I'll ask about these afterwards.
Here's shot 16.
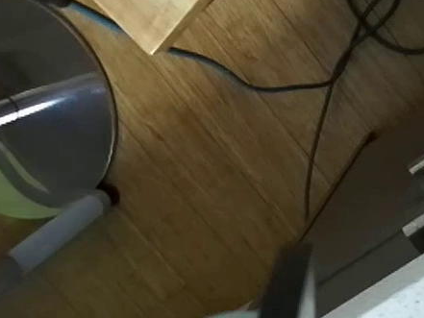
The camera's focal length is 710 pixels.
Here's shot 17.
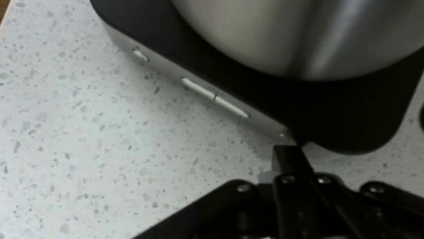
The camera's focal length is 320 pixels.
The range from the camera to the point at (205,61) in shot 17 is fifteen centimetres.
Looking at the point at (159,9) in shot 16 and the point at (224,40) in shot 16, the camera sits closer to the point at (159,9) in shot 16.
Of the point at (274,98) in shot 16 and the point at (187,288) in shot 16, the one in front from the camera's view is the point at (274,98) in shot 16.
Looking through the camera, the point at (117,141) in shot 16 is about one hundred fifty-eight centimetres away.
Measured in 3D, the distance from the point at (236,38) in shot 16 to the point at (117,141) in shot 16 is thirty-seven centimetres.
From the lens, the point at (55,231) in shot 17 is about seventeen centimetres away.
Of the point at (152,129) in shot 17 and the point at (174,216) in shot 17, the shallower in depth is the point at (174,216) in shot 17.
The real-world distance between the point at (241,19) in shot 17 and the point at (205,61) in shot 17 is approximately four centimetres.
